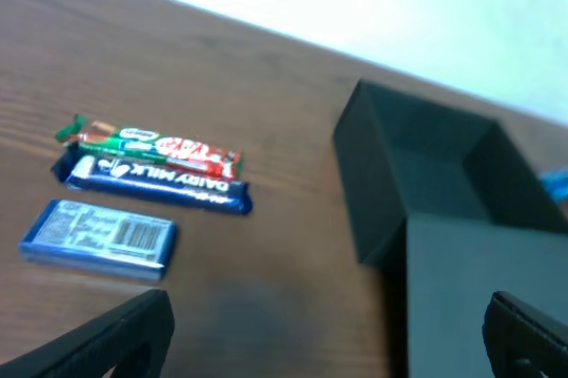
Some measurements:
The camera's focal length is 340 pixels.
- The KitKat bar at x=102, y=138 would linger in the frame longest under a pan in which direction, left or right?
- left
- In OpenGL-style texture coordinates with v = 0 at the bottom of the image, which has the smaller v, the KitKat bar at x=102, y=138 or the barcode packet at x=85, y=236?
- the barcode packet
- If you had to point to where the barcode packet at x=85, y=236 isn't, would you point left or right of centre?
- right
